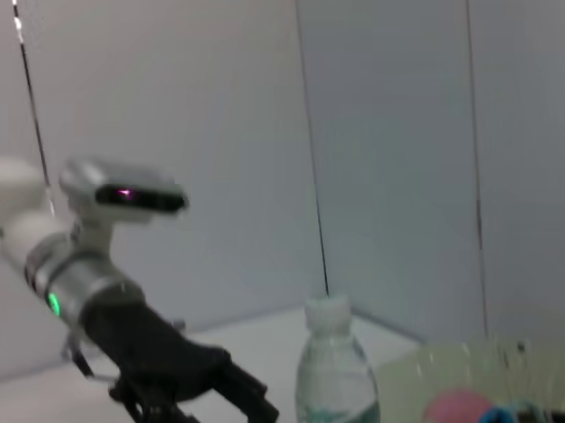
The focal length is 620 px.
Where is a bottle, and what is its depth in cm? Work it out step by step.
Position in the image: (338, 408)
Opposite edges: (295, 392), (376, 386)
Span in the image = sqrt((376 - 295)^2 + (392 - 386)^2) = 81 px
True span ≈ 5.7 cm
Distance from the camera = focal length * true span / span in the image = 620 * 5.7 / 81 = 43.6 cm
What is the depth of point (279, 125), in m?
0.97
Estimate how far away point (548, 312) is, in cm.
61.2
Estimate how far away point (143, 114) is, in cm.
88.0
